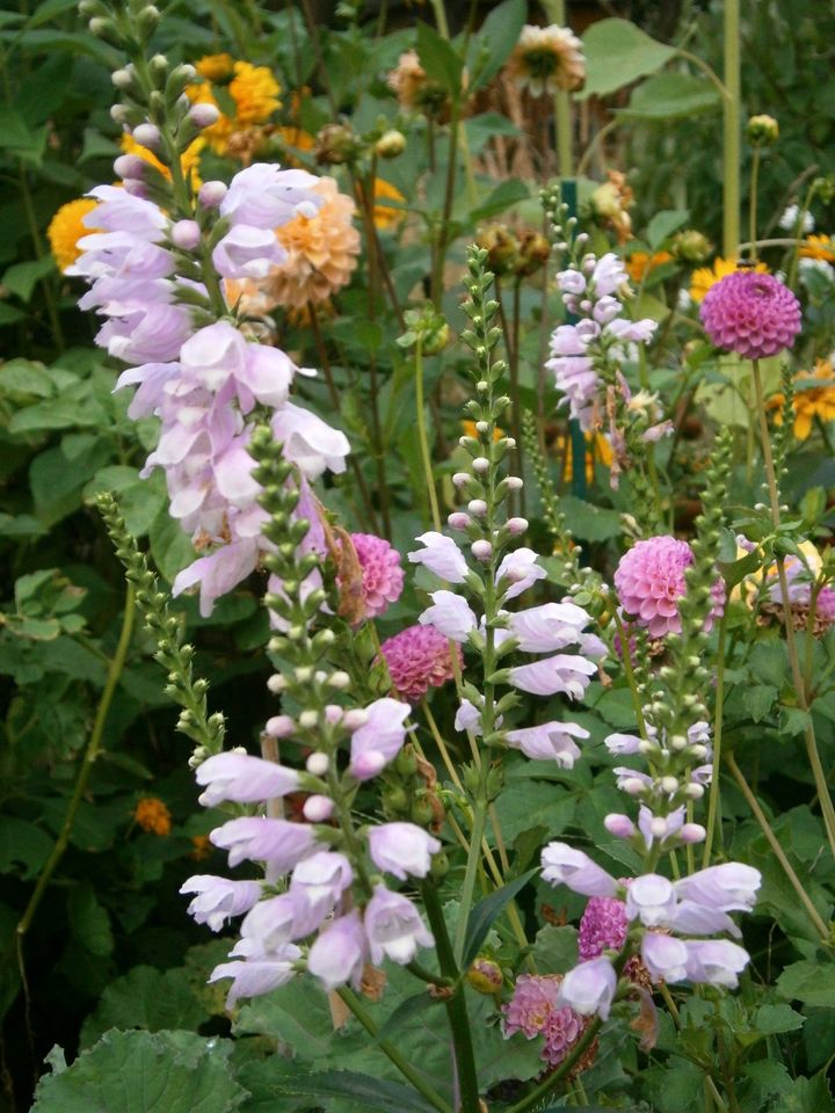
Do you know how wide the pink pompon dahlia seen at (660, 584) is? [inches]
2.0 inches
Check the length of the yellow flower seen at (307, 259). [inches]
3.5 inches
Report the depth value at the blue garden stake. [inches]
48.3 inches
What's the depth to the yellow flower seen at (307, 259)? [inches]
47.4 inches
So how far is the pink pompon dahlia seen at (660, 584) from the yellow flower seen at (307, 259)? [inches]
16.0 inches
